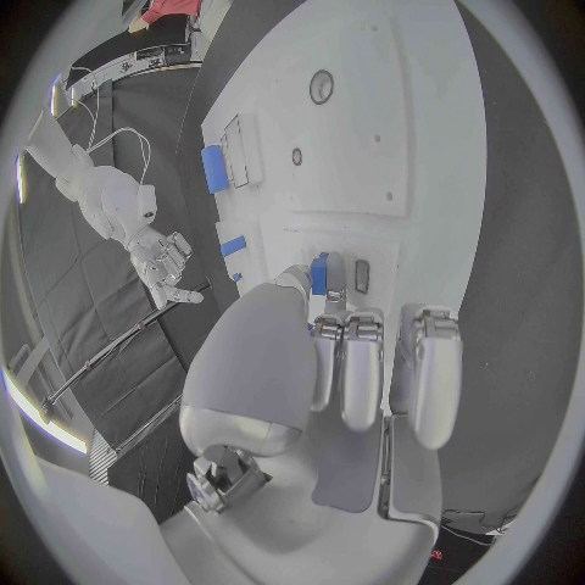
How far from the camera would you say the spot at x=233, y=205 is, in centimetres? 25.4 centimetres
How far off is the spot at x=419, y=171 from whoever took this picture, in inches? 2.9 inches
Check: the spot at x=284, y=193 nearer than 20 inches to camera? Yes
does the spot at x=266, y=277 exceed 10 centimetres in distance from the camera Yes
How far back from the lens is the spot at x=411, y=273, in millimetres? 101 millimetres
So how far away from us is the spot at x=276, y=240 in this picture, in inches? 8.1 inches
